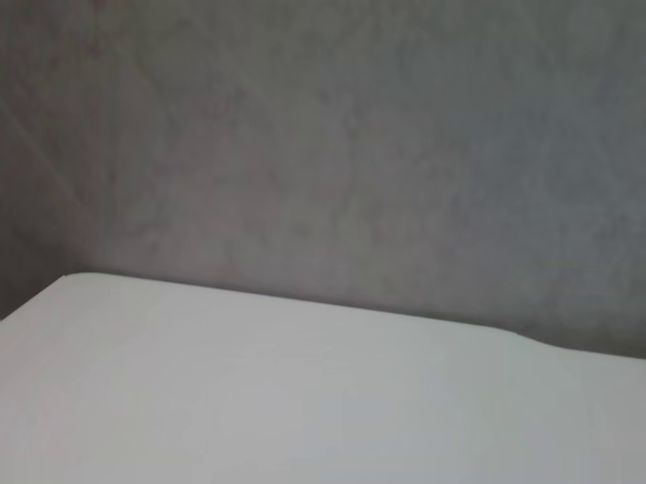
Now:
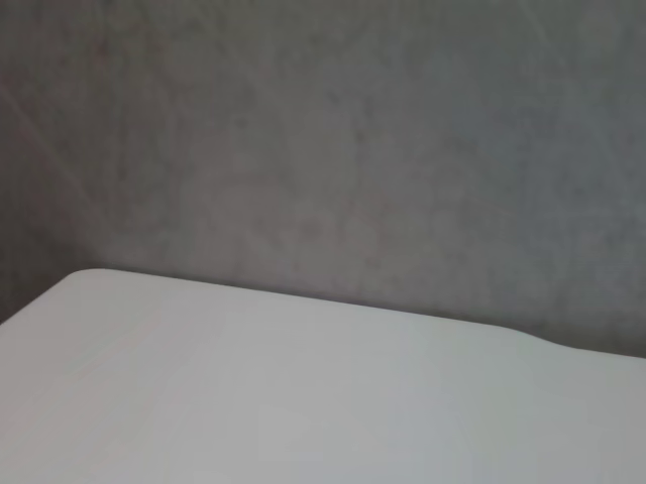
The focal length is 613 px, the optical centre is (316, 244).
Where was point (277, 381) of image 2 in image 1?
[267, 382]
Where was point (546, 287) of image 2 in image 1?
[538, 288]
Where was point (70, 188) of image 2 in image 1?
[59, 189]
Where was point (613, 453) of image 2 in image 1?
[604, 452]
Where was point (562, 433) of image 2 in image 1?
[553, 432]
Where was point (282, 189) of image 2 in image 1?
[273, 190]
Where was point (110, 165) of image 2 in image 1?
[100, 167]
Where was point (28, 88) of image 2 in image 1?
[18, 89]
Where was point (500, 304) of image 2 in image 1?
[491, 305]
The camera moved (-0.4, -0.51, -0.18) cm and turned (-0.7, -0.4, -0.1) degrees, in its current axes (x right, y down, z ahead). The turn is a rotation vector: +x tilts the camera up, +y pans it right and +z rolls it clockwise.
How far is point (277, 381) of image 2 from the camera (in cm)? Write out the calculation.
Match in image 1: (267, 382)
Lens distortion: small
Corrected for the turn = (267, 382) rotated by (0.7, 0.4, 0.1) degrees = (271, 374)
Shift in y = 374 − 381 = -7 px, too small to triangulate
Depth by eye ≈ 43.3 cm
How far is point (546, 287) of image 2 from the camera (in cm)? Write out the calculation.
Match in image 1: (538, 288)
Lens distortion: small
Corrected for the turn = (538, 288) rotated by (0.7, 0.4, 0.1) degrees = (543, 281)
Shift in y = 281 − 287 = -6 px, too small to triangulate
Depth by eye ≈ 55.2 cm
